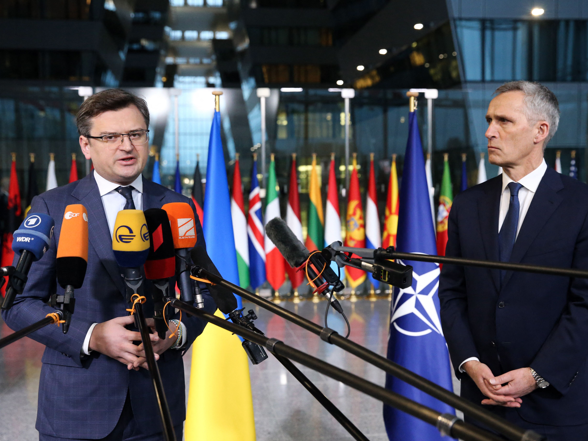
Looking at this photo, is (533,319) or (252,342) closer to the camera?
(252,342)

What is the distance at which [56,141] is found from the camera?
785 centimetres

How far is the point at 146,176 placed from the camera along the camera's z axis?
8136 millimetres

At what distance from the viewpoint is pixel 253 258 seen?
23.2ft

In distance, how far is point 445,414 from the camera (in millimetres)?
554

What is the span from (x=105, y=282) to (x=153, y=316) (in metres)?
0.16

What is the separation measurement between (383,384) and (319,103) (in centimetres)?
535

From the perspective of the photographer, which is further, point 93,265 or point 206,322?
point 206,322

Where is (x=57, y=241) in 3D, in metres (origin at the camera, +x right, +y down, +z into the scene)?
(-0.60, 0.05, 1.32)

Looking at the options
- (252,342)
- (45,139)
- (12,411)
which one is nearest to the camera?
(252,342)

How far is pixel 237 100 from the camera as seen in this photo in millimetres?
8318

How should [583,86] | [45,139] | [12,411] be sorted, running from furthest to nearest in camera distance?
[583,86] > [45,139] > [12,411]

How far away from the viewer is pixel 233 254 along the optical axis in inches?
109

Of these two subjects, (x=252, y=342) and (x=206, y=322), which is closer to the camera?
(x=252, y=342)

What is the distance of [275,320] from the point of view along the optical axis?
19.9 ft

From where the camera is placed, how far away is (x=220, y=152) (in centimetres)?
296

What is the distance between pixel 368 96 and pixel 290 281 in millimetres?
3181

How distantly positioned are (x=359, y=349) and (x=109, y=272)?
88 centimetres

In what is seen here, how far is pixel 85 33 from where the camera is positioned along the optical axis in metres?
8.98

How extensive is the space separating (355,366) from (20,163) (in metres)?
6.11

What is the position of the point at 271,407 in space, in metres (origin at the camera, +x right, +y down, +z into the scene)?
(-0.15, 1.30, 3.57)

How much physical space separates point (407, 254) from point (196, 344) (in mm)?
1682

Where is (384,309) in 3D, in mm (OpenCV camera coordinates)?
(1190, 1166, 6707)
